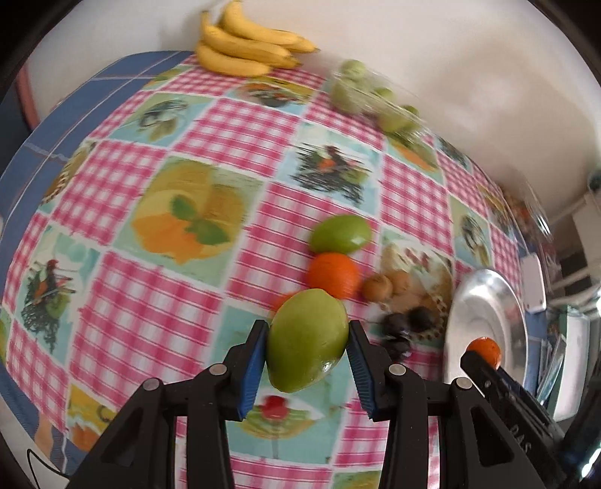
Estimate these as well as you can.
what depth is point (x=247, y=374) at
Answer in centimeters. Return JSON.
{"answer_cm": 7.7}
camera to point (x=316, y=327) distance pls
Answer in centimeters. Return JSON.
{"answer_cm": 10.1}
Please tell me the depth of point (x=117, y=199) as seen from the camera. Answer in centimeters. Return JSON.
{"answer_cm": 16.9}
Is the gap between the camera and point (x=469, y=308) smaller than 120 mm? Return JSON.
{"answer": false}
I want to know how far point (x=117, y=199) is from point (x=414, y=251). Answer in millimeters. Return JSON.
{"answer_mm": 327}
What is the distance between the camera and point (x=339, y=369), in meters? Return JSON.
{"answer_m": 0.177}
